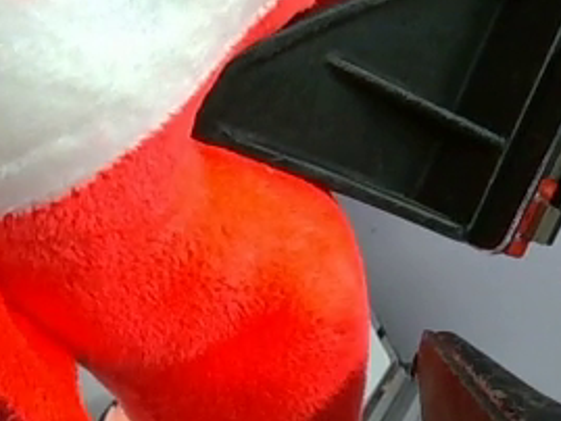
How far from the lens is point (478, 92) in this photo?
0.188m

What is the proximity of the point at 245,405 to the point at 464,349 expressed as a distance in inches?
1.46

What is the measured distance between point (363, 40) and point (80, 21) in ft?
0.273

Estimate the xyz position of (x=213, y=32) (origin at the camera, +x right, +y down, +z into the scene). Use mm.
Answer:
(-9, -23, 110)

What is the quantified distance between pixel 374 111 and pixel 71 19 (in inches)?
3.61

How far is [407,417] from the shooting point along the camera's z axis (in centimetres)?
60.6

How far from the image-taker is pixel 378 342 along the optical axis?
0.618 meters

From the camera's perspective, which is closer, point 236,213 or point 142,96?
point 142,96

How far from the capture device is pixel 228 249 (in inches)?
5.23

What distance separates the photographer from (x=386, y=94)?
0.171 meters

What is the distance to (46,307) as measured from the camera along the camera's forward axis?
12.1cm

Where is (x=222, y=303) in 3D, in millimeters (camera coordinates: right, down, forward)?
(-9, 15, 132)

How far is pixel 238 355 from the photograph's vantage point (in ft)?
0.441

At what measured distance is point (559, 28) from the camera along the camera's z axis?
7.07 inches

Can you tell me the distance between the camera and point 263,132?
0.156 meters

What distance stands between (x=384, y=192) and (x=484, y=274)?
1.510ft

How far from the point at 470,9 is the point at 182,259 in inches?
3.70

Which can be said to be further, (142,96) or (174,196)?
(174,196)

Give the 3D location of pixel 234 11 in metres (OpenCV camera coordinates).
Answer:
(-0.006, -0.027, 0.112)
